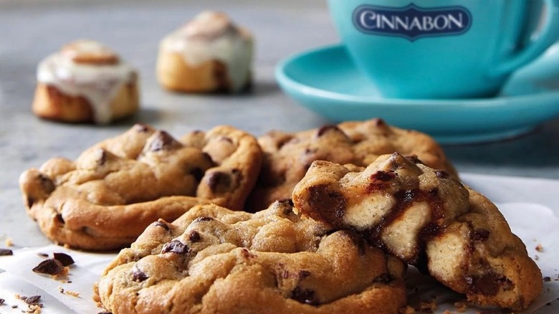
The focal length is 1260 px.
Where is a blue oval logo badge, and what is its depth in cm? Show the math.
Position in the image: (413, 21)
Endpoints: (352, 18), (470, 22)
Size in the image = √((470 − 352)² + (22 − 18)²) = 118 px
True size ≈ 5.1 cm
Depth = focal length × true size / size in the image = 1260 × 5.1 / 118 = 54.5 cm
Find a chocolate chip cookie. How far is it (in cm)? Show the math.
Position in the image: (424, 226)
Endpoints: (310, 168), (540, 282)
Size in the image = √((540 − 310)² + (282 − 168)²) = 257 px
True size ≈ 8.1 cm
Depth = focal length × true size / size in the image = 1260 × 8.1 / 257 = 39.7 cm
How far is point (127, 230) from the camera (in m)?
0.438
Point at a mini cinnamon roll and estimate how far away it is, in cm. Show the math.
Position in the image: (85, 85)
Endpoints: (37, 84), (137, 86)
Size in the image = √((137 − 37)² + (86 − 84)²) = 100 px
True size ≈ 4.9 cm
Depth = focal length × true size / size in the image = 1260 × 4.9 / 100 = 61.7 cm
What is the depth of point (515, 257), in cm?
39.9
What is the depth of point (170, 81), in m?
0.680
